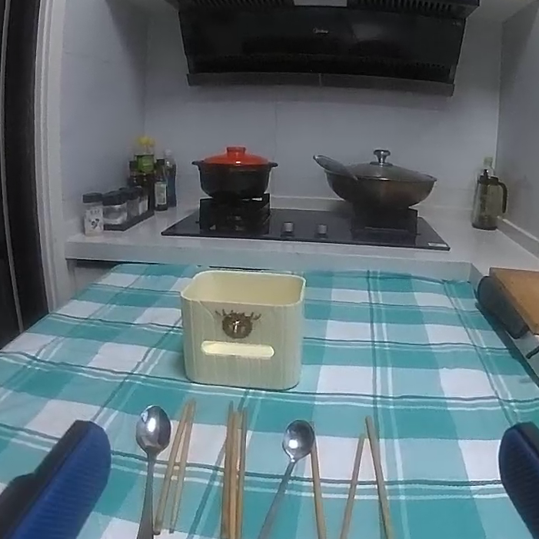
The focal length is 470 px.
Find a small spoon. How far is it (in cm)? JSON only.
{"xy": [300, 437], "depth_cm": 50.0}
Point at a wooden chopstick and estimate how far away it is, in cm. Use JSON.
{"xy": [364, 433], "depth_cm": 53.7}
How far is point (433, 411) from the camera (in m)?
0.58
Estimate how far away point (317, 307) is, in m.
0.91
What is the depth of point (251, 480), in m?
0.45
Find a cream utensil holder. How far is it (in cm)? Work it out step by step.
Location: (240, 319)
Edge pixels: (183, 326), (301, 332)
Span in pixels = sqrt((301 - 183)**2 + (332 - 326)**2) = 118 px
Actual span ~ 15.5 cm
Distance from the camera = focal length * actual span / span in pixels = 470 * 15.5 / 118 = 61.7 cm
